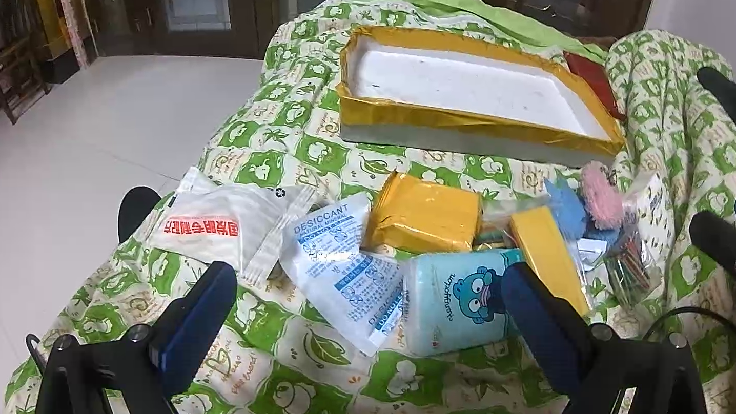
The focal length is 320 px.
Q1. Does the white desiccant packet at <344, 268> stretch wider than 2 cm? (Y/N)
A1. Y

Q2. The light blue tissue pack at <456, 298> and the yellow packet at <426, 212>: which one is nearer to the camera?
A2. The light blue tissue pack

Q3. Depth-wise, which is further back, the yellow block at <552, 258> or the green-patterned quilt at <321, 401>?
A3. The yellow block

